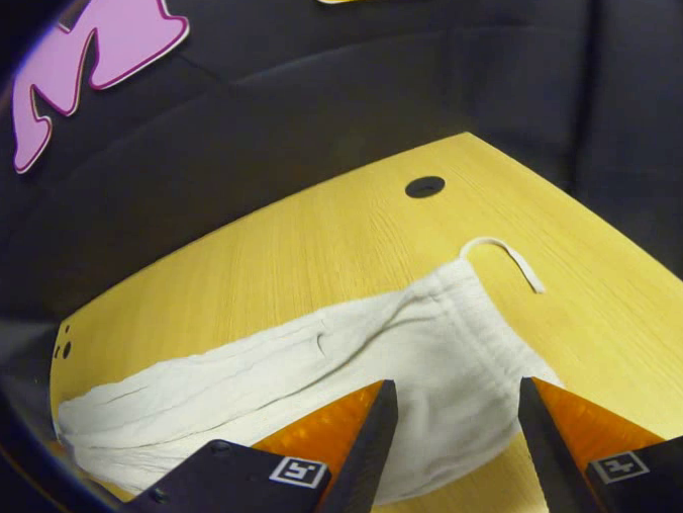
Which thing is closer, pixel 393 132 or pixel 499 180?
pixel 499 180

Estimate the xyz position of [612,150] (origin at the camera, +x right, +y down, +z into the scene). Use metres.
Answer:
(0.446, -0.213, 0.378)

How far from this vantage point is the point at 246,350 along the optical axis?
0.960 feet

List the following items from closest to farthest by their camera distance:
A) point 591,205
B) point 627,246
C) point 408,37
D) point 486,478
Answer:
point 486,478 < point 627,246 < point 408,37 < point 591,205

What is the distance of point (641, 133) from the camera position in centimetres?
31.9

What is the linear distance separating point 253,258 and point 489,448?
362 millimetres

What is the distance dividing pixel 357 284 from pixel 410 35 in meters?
0.38

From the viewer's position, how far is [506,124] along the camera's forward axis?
0.47 metres

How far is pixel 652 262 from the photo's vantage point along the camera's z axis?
0.617 feet

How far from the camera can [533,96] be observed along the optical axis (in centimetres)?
41.4

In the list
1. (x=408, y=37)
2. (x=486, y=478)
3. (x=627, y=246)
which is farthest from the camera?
(x=408, y=37)

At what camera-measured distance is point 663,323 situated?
0.15 metres

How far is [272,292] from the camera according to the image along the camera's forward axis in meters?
0.35

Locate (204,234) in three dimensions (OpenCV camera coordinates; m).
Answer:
(-0.243, -0.039, 0.527)

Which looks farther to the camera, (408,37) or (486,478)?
(408,37)

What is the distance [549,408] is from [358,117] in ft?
1.52

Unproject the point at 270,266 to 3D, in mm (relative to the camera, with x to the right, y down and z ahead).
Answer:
(-89, 14, 395)

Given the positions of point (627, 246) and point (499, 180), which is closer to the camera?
point (627, 246)

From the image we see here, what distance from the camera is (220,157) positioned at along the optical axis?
43.0 cm

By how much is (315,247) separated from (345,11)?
0.35 meters

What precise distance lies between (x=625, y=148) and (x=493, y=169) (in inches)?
10.62

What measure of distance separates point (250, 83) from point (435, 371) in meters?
0.42

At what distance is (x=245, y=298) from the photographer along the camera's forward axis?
1.195 feet
